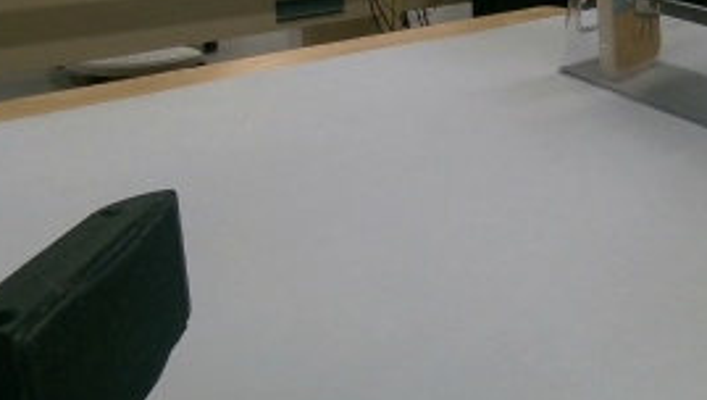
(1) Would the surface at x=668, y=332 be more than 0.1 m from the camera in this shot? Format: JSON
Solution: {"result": true}
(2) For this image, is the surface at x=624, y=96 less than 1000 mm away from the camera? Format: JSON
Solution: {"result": true}
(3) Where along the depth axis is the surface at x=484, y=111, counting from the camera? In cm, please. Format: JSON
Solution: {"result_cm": 37.8}
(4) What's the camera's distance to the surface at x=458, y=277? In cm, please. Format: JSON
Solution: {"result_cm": 23.5}
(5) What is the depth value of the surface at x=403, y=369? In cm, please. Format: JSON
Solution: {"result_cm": 19.5}
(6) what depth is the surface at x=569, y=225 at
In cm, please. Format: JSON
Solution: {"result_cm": 26.5}
